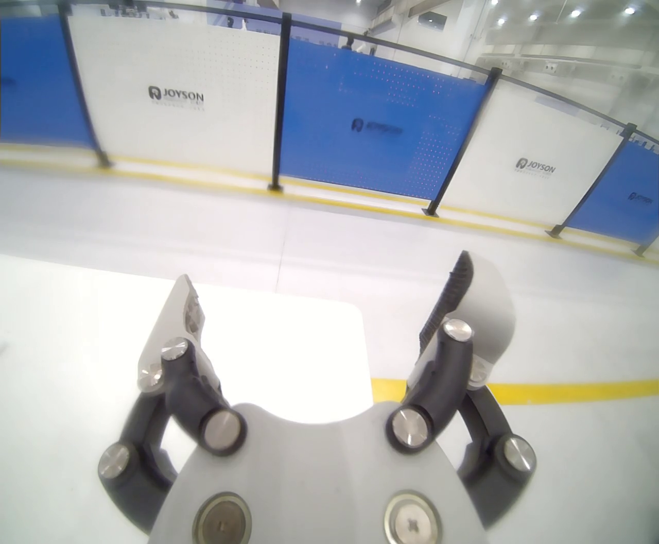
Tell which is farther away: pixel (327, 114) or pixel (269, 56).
Pixel (327, 114).
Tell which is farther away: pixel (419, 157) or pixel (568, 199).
Pixel (568, 199).
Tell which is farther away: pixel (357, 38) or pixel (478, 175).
Pixel (478, 175).
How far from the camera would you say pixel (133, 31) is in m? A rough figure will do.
Approximately 1.4 m.
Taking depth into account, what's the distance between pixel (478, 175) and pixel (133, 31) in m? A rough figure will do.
Approximately 2.8 m.
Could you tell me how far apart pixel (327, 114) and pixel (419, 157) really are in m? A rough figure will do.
Approximately 0.8 m.
